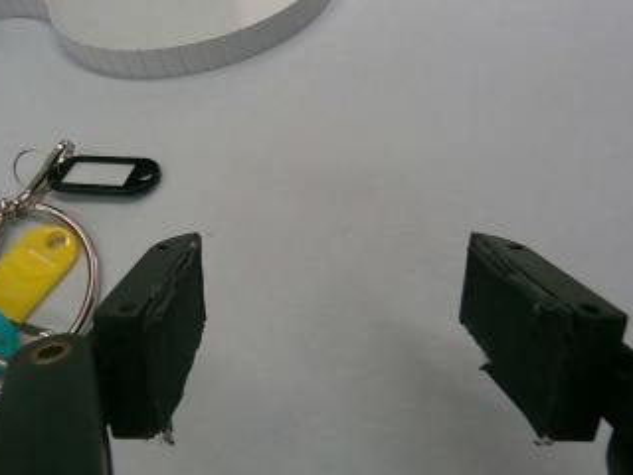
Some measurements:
Input: How far does the camera sit from the point at 497,359 in m? Digits only.
Output: 0.084
Input: What is the depth value of the point at 321,454 in m? Digits only.
Output: 0.111
Input: What's the depth to the point at 576,329 in m? Digits only.
Output: 0.065
